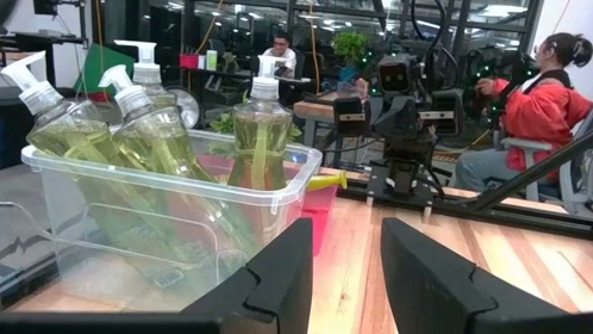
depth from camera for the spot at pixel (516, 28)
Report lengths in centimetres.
Around 414.8 centimetres
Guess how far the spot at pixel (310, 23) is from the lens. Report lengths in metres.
Around 4.697 metres
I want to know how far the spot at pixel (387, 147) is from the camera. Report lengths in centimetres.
Around 72.9 centimetres
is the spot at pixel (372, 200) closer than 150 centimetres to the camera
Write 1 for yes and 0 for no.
1
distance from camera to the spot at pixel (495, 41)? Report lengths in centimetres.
Around 424.3 centimetres
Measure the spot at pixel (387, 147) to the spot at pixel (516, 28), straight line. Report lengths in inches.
Around 172.0 inches
